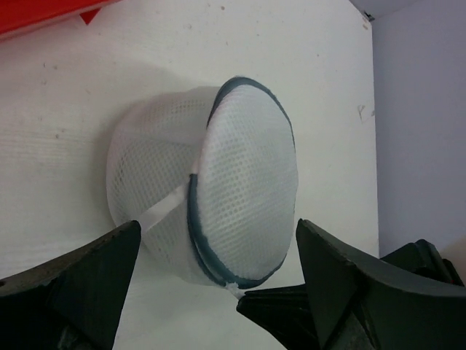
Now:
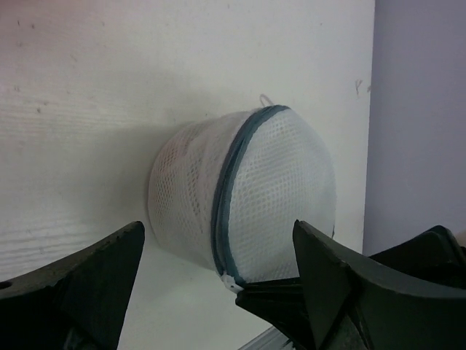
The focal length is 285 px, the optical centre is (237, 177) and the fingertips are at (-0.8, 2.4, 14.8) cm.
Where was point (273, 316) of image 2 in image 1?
[272, 325]
